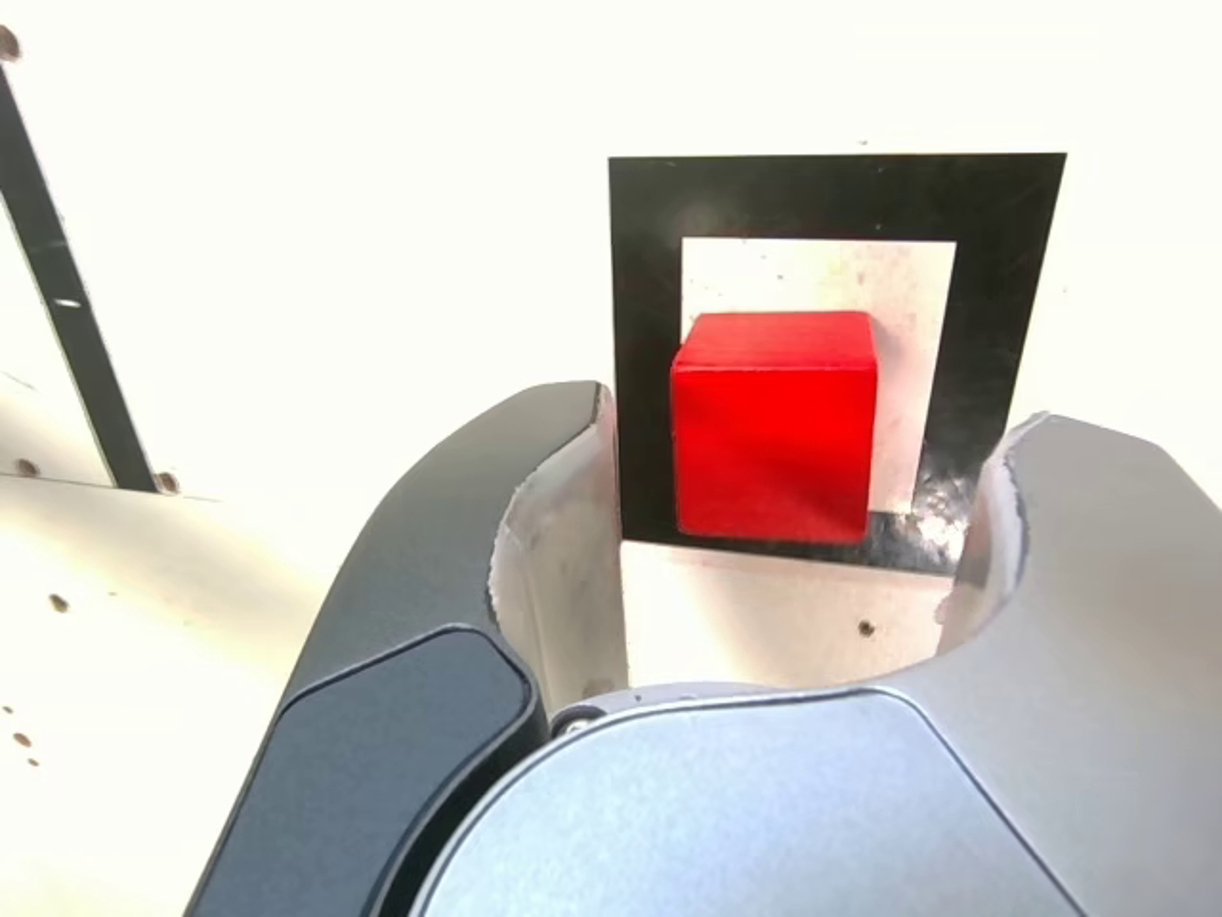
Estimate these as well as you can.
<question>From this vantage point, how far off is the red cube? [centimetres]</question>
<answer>About 14.9 cm</answer>
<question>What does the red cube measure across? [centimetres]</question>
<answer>About 4.0 cm</answer>
